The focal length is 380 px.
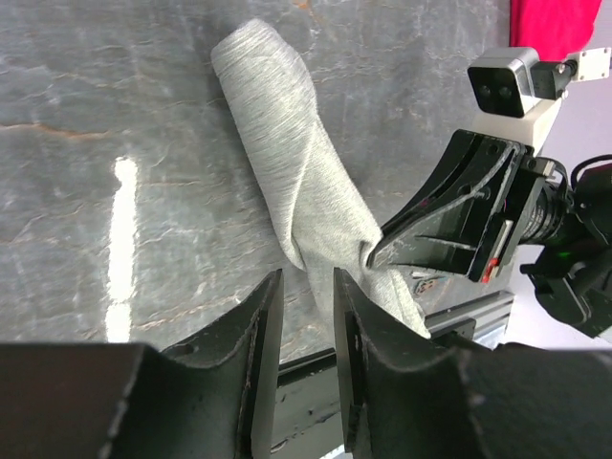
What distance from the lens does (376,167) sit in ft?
1.22

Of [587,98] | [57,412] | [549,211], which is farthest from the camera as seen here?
[587,98]

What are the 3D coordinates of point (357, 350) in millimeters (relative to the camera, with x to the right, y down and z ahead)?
(10, 26, 82)

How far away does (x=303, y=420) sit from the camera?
1.263 feet

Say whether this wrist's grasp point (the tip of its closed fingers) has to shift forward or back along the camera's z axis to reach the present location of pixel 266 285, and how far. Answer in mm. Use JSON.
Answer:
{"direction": "back", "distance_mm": 24}

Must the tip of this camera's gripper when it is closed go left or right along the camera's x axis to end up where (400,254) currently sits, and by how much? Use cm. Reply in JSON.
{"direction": "right", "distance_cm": 6.2}

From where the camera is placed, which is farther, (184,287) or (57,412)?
(184,287)

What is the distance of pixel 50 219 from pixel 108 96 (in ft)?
0.24

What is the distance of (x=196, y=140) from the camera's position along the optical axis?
24.1 cm

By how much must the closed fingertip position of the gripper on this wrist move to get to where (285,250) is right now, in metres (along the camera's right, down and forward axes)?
(-0.017, -0.005, 0.121)

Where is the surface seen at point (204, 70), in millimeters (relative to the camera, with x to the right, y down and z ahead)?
(-67, -101, 233)

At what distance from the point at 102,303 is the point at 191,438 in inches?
8.19

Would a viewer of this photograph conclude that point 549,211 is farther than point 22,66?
Yes

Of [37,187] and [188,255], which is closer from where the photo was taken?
[37,187]

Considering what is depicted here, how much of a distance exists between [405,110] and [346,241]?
20.6 cm

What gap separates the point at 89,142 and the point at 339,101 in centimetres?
19.7

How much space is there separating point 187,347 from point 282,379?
302 mm

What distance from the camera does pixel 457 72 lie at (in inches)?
17.17

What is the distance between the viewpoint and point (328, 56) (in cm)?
29.9

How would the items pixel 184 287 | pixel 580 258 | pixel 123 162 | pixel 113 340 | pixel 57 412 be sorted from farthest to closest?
pixel 580 258 > pixel 184 287 > pixel 113 340 > pixel 123 162 > pixel 57 412

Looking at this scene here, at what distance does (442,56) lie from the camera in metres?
0.41

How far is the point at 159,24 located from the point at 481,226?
0.24 m

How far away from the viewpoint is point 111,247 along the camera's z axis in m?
0.22

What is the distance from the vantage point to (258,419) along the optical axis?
3.26 inches

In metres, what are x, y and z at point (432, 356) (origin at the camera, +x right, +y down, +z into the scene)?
(0.022, 0.023, 0.068)

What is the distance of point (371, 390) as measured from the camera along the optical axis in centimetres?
6.1

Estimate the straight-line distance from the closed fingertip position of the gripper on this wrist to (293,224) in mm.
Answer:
106
